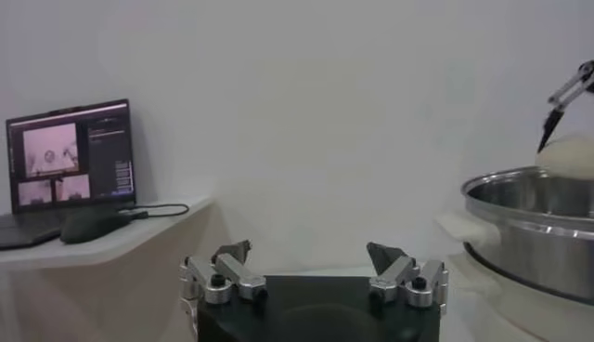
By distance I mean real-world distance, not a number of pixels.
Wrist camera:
Straight-line distance, pixel (399, 141) to pixel (201, 146): 0.451 m.
Pixel (201, 146) appears at a camera distance of 0.721 m.
The camera sees pixel (319, 67) at a depth of 0.662 m.
